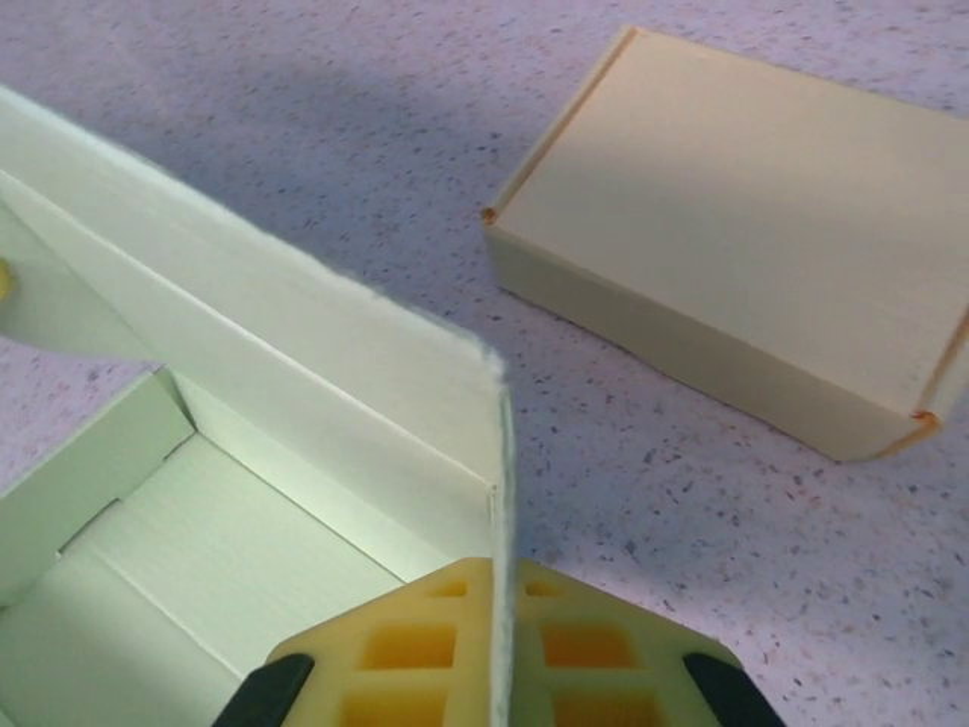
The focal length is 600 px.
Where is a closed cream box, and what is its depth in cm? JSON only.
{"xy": [729, 273], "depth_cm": 18.2}
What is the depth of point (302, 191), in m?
0.293
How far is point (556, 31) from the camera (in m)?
0.295
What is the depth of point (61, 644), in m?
0.203
